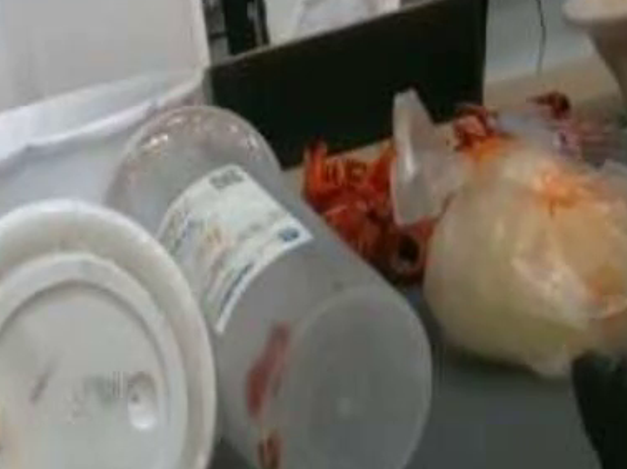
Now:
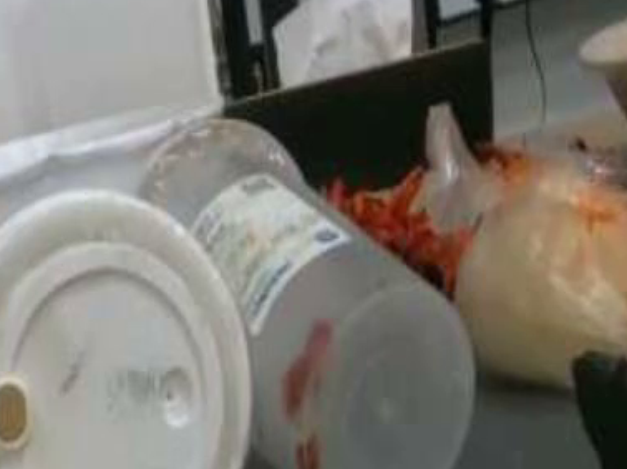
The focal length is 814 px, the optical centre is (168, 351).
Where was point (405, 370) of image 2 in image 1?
[362, 367]
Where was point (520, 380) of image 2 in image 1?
[483, 358]
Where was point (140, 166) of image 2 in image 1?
[115, 156]
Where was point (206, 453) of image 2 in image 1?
[171, 453]
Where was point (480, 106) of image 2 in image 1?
[468, 57]
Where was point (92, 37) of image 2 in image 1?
out of view
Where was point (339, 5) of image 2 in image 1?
out of view
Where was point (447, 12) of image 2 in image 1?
out of view
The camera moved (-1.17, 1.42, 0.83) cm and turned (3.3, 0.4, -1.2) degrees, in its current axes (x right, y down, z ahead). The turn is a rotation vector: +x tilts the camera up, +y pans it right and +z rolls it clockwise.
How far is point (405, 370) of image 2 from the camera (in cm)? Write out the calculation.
Match in image 1: (362, 367)
Lens distortion: small
Corrected for the turn = (362, 367) rotated by (-3.3, -0.4, 1.2) degrees = (356, 418)
Parallax in x = 356 - 405 = -49 px
Pixels from centre = 356 - 168 = 188 px
Depth = (focal length * move right - pixels from centre * move ahead) / parallax = (814 * (-1.17) - 188 * 0.83) / (-49) = (-952.38 - 156.04) / (-49) = -1108.42 / (-49) = 22.6 cm
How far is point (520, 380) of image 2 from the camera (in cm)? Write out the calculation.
Match in image 1: (483, 358)
Lens distortion: small, but non-square pixels can throw off triangulation
Depth by eye ≈ 29.2 cm
